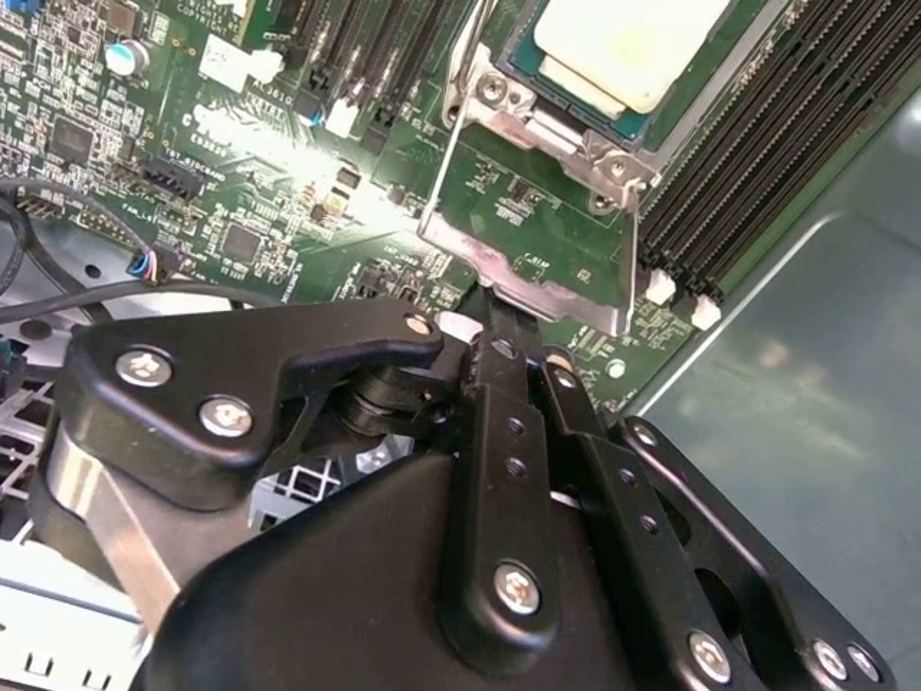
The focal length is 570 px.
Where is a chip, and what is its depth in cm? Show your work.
Position in the image: (72, 140)
Opposite edges: (65, 160), (77, 124)
Apparent size = sqrt((77 - 65)^2 + (160 - 124)^2) = 38 px
Actual size: about 1.2 cm
Depth = focal length * actual size / apparent size = 570 * 1.2 / 38 = 18.0 cm
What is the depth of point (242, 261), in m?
0.202
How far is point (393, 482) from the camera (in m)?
0.078
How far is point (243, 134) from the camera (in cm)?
17.8
